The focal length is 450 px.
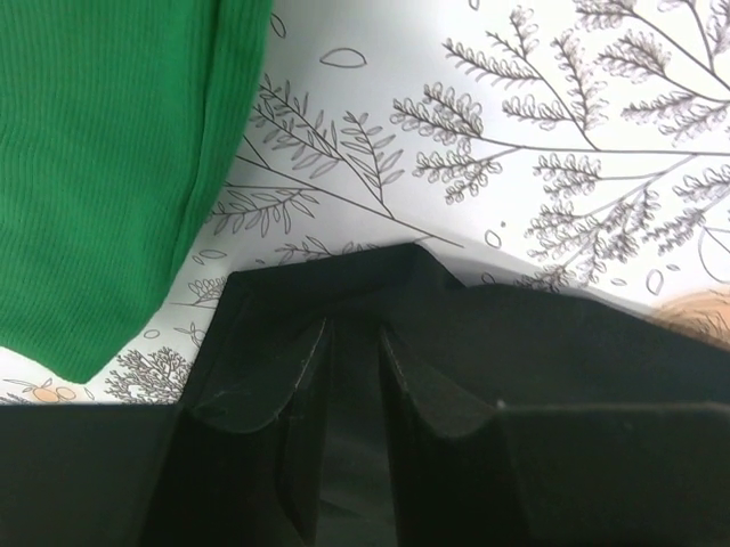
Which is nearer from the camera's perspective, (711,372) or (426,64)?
(426,64)

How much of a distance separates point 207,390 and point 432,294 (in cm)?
9.9

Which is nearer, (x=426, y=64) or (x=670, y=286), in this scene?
(x=426, y=64)

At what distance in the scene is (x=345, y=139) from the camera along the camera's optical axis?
0.126m

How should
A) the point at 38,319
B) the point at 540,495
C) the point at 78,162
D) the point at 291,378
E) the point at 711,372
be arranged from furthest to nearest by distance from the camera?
the point at 711,372
the point at 38,319
the point at 78,162
the point at 291,378
the point at 540,495

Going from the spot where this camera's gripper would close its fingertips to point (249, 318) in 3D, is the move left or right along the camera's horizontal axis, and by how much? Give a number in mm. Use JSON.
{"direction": "left", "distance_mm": 37}

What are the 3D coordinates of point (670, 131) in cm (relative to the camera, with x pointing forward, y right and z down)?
(11.8, 8.4, -3.9)

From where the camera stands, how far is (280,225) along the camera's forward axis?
0.469 ft

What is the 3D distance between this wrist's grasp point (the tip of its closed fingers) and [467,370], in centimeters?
4.8

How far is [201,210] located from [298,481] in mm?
81

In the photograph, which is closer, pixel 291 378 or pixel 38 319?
pixel 291 378

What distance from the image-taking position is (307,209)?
0.139m

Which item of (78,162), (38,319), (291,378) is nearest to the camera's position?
(291,378)

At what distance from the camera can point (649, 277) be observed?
5.65 inches

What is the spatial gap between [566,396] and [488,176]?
0.300ft

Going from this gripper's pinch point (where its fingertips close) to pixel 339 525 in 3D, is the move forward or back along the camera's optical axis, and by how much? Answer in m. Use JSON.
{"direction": "forward", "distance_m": 0.078}

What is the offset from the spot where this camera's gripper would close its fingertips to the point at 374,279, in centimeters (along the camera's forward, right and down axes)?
(0.1, 0.8, -1.7)

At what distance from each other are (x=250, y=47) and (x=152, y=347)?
0.131 metres

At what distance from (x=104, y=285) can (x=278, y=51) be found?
0.086 m

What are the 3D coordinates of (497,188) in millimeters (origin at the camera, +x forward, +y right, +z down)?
(130, 41, -26)

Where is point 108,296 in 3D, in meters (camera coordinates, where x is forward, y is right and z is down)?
(0.138, -0.077, 0.006)

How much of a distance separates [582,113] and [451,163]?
0.118 feet

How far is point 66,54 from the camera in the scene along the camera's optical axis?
0.101m

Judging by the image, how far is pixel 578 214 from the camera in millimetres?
133

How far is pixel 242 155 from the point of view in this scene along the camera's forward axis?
0.130m

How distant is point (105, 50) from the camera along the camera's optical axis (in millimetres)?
99

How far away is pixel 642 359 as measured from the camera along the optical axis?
15.6 cm
